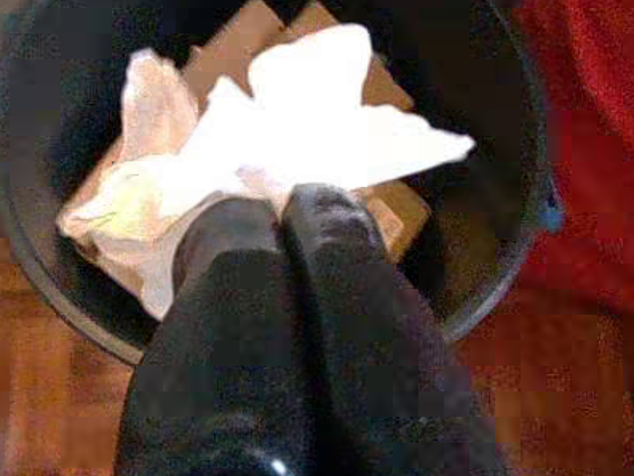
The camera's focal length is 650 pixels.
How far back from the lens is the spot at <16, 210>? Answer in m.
Maybe 0.304 m.
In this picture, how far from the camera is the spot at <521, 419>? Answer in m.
Its depth is about 0.590 m.
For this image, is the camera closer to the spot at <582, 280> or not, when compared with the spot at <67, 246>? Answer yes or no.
no
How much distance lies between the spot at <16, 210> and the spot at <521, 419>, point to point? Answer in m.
0.463 m or so.
